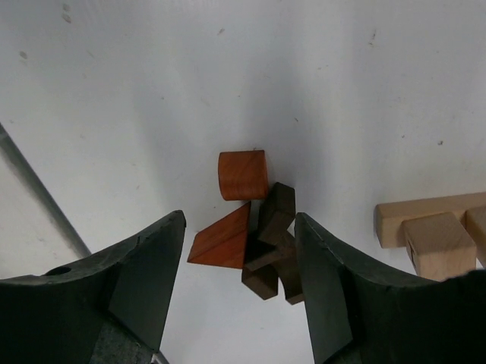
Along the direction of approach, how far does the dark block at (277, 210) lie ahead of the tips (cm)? 2.4 cm
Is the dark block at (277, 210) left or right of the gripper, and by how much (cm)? Right 2.3 cm
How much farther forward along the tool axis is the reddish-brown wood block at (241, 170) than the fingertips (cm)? 4.3 cm
